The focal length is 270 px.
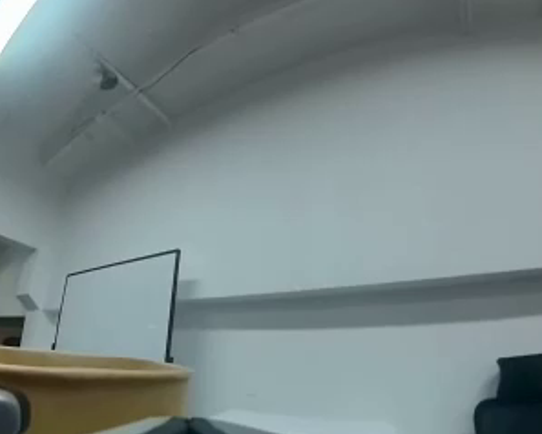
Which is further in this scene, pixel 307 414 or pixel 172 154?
pixel 172 154

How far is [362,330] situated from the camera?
4.000 feet

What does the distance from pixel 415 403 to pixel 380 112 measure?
4.734 ft

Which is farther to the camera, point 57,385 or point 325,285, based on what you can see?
point 325,285

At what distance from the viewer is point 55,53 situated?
168.8 centimetres

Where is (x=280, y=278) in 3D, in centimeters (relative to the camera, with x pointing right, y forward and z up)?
(5.0, 132.7, -29.0)

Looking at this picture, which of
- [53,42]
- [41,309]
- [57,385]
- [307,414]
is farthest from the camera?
[41,309]

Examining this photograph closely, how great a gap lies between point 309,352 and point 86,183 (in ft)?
9.178

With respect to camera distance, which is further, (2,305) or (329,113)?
(2,305)

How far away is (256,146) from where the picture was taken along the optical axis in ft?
5.913

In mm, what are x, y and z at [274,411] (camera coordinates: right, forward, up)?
(67, 1147, -926)

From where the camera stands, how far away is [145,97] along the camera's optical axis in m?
2.026

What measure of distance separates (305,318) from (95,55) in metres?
2.223

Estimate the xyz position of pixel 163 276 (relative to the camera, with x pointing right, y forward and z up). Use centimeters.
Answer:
(-57.3, 138.0, -31.1)

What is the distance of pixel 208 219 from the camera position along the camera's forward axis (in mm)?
1664

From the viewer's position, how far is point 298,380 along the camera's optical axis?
1192 millimetres

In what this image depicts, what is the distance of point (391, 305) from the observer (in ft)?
4.040

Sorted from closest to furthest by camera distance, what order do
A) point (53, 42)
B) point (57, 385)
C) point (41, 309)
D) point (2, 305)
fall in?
point (57, 385) → point (53, 42) → point (41, 309) → point (2, 305)

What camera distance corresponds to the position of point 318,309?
4.383 feet

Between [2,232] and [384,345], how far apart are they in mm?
3257

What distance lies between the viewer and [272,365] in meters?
1.266

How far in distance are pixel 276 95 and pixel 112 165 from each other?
1734 millimetres

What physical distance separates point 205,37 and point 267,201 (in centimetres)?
132.5
